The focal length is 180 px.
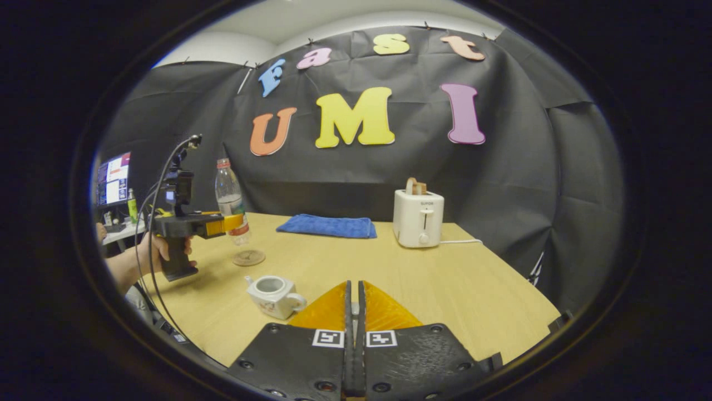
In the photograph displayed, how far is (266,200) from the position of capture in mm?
864

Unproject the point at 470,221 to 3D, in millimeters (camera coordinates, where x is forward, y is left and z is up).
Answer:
(616, -462, -75)

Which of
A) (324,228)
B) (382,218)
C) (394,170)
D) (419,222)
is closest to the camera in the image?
(419,222)

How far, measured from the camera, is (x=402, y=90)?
1.907 ft

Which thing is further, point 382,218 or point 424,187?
point 382,218

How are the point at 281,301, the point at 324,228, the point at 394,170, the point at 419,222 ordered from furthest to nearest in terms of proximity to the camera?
the point at 394,170
the point at 324,228
the point at 419,222
the point at 281,301

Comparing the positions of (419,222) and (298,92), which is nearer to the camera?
(419,222)

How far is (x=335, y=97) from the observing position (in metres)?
0.690

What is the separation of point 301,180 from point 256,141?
444 millimetres

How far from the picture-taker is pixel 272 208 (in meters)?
0.863

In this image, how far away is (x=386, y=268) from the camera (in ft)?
1.236

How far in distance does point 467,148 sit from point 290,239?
0.729 metres

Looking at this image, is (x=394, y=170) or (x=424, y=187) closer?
(x=424, y=187)

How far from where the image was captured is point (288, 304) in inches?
7.76

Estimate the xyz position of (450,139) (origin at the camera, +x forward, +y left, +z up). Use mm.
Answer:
(547, -344, 275)

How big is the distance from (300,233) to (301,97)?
796 millimetres

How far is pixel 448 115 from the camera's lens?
1.713ft

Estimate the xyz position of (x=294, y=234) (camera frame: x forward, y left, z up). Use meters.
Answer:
(0.589, 0.223, -0.116)

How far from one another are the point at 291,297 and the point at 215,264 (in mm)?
297

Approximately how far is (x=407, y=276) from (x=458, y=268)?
12.9 cm

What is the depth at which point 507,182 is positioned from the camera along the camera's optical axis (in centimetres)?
50.4

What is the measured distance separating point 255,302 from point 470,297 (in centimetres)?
34.9

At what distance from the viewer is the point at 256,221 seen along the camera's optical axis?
715 millimetres
